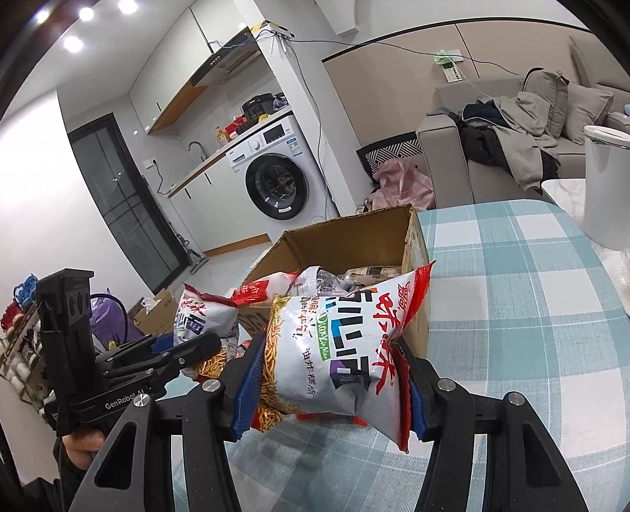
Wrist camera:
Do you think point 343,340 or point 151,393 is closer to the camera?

point 343,340

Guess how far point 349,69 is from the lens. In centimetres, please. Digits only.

145.6

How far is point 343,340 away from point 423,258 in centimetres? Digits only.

19.5

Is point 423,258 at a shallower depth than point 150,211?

yes

